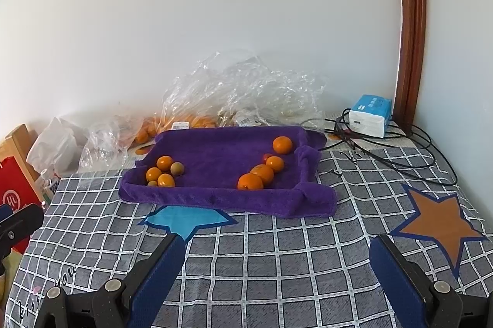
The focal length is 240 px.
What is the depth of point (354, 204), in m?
0.351
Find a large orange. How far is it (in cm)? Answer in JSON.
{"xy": [248, 181], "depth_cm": 37.7}
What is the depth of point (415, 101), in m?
0.602
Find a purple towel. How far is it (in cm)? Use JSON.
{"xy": [215, 157], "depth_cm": 49.0}
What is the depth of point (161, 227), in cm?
34.8
